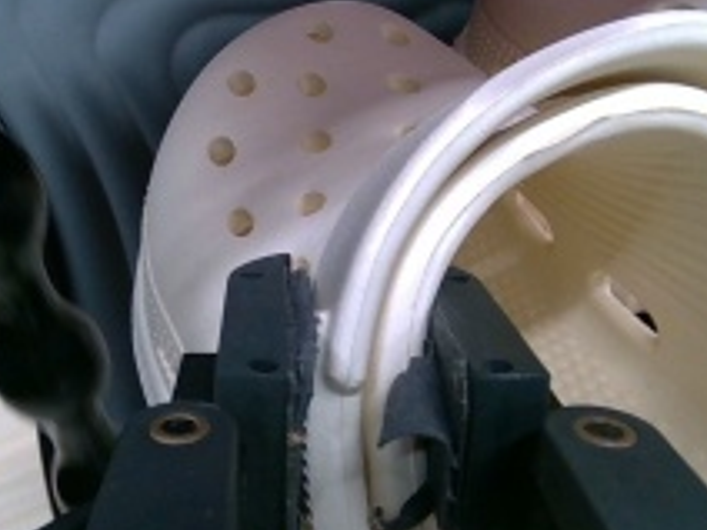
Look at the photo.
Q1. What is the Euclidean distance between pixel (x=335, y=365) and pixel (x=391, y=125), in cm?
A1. 7 centimetres

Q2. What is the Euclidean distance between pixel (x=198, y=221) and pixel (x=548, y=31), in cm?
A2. 10 centimetres

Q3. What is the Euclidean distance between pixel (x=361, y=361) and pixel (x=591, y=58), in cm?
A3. 5 centimetres

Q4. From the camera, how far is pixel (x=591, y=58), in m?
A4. 0.09 metres

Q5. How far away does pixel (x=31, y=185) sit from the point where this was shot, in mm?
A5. 83 millimetres

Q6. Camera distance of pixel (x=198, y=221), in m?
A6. 0.15 metres

